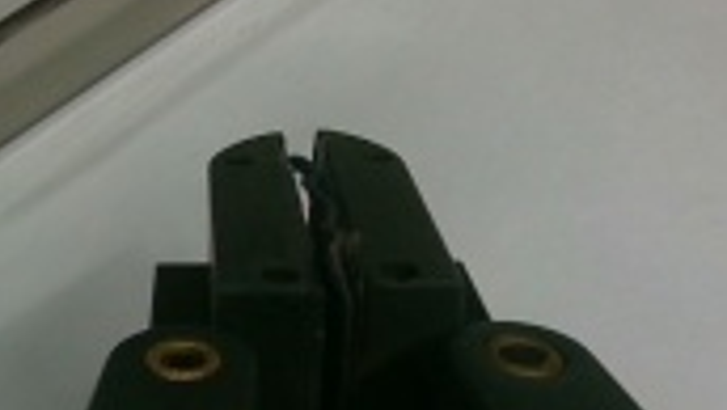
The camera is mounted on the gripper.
What's the length of the vector from the point at (610, 69) to the point at (551, 251)?
A: 8.3 cm
B: 16.5 cm
C: 4.2 cm
Answer: C
What's the length of the vector from the point at (226, 90) to the point at (369, 137)?
A: 5.0 cm
B: 2.8 cm
Answer: B
What's the length of the vector from the point at (259, 86) to the point at (513, 6)?
A: 5.4 cm
B: 3.2 cm
Answer: A
Please tell me the depth of the point at (369, 137) as seen from the camera.
A: 30.7 cm
B: 9.6 cm
C: 17.2 cm
Answer: C
How far does the point at (551, 251) lie from the point of view of this shot?
A: 8.8 cm
B: 16.6 cm
Answer: B
